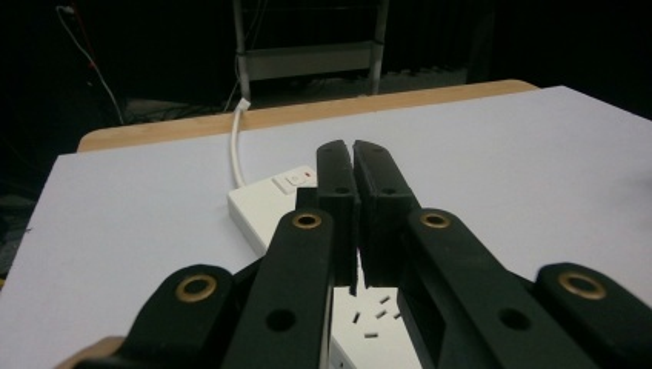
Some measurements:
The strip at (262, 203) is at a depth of twenty-nine centimetres.
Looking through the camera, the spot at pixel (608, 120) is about fifty-two centimetres away.
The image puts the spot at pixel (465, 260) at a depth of six centimetres.
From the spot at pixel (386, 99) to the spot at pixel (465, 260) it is fifty-five centimetres.
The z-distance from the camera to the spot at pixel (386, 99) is fifty-eight centimetres.
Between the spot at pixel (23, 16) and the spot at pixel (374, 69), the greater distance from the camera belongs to the spot at pixel (374, 69).
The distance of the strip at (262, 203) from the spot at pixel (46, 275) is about seventeen centimetres.
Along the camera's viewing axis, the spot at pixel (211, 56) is one hundred eighty-five centimetres out.
